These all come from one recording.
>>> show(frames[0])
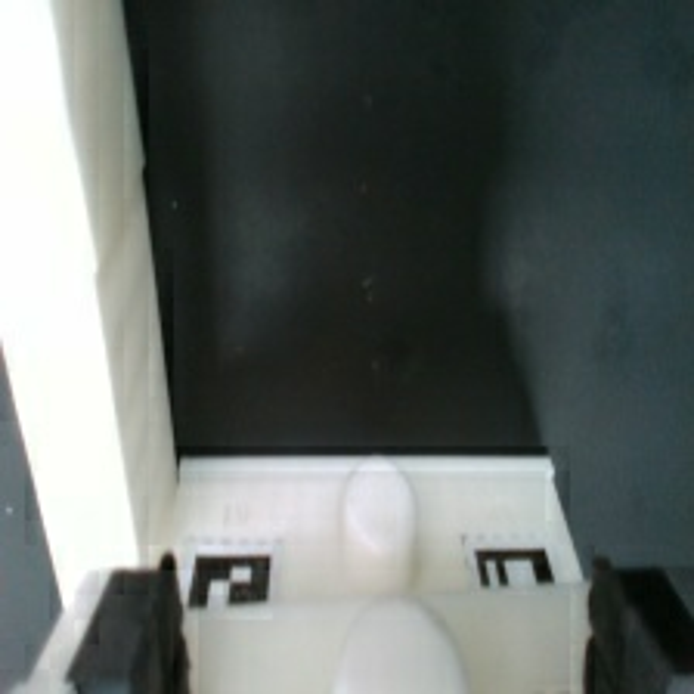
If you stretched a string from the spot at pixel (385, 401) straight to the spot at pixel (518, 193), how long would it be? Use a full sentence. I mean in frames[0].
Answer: The segment joining the spot at pixel (385, 401) and the spot at pixel (518, 193) has a length of 4.9 centimetres.
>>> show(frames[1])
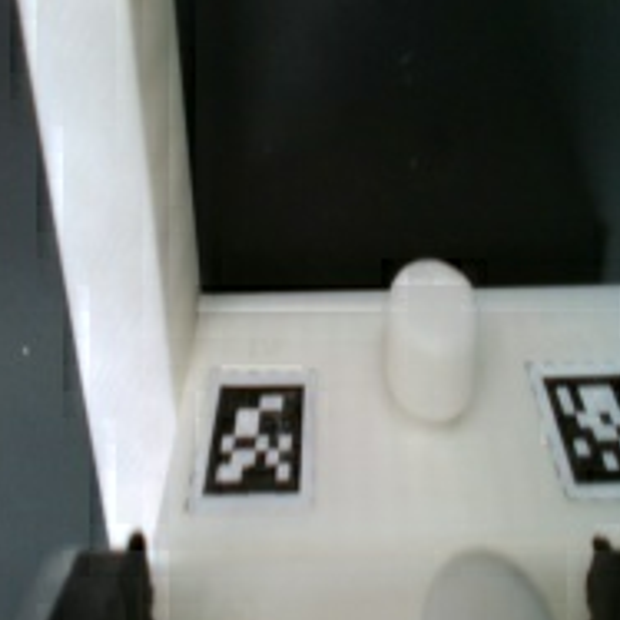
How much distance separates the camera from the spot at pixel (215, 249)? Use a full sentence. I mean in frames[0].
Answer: The spot at pixel (215, 249) is at a depth of 12.6 centimetres.
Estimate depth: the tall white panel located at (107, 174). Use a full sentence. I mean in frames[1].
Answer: From where the picture was taken, the tall white panel located at (107, 174) is about 10.1 centimetres away.
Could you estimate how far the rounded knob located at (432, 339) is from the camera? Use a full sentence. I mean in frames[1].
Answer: Looking through the camera, the rounded knob located at (432, 339) is about 11.1 centimetres away.
